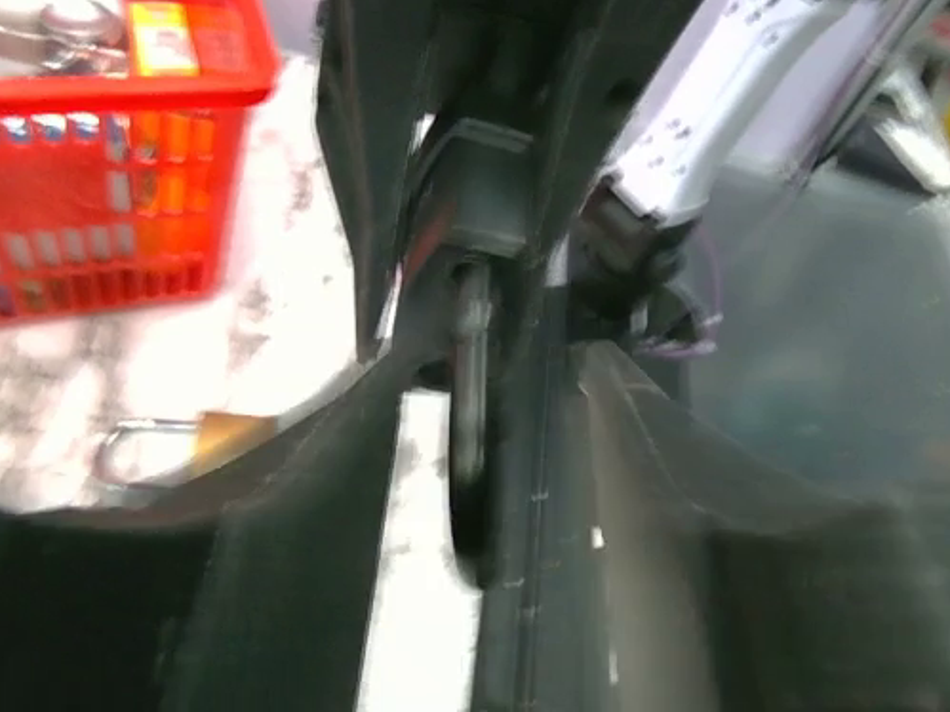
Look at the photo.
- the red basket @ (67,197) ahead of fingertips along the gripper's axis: 23 cm
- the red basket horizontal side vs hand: Left
